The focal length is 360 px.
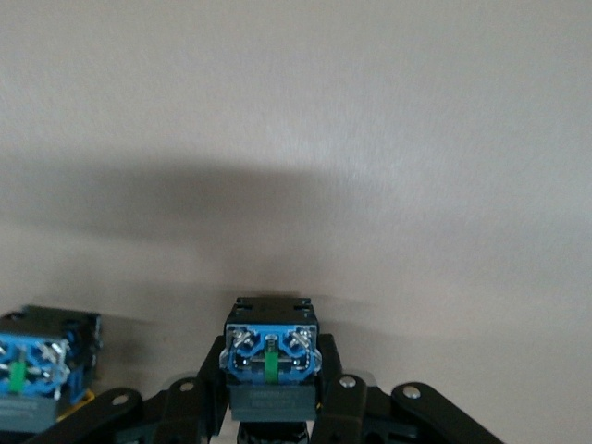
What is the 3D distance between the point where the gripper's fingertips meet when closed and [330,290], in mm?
39

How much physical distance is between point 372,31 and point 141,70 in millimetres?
100

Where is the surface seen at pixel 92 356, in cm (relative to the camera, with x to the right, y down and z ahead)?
(-9.3, 6.1, 16.1)

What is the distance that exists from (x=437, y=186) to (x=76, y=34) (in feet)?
0.550

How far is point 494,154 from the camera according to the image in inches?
6.46

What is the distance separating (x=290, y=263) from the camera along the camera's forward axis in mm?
165

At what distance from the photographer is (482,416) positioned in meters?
0.182

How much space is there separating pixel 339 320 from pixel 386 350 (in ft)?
0.092

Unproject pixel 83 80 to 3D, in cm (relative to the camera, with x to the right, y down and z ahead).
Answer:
(-9.0, -6.0, 14.8)

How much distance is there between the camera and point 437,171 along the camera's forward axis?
16.4cm

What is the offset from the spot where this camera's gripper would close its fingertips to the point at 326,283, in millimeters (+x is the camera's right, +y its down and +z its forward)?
(24, -32, 4)

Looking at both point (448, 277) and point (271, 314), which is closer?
point (271, 314)

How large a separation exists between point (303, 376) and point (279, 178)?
3.26 inches

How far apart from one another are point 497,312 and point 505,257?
0.090 ft

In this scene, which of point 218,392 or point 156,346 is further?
point 156,346

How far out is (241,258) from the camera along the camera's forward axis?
0.536ft

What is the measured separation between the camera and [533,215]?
6.67 inches

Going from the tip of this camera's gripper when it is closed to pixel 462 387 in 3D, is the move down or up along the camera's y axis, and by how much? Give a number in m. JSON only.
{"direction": "down", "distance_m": 0.023}

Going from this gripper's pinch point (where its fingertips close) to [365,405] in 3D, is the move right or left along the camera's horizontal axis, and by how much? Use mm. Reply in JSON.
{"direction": "right", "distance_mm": 31}

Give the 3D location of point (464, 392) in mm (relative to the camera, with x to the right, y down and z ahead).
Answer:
(84, 86, 180)

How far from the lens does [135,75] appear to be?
149 millimetres

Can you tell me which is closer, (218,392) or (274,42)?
(218,392)

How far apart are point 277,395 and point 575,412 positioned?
16.5 centimetres

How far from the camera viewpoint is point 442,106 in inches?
6.28

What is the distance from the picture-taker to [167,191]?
6.19 inches
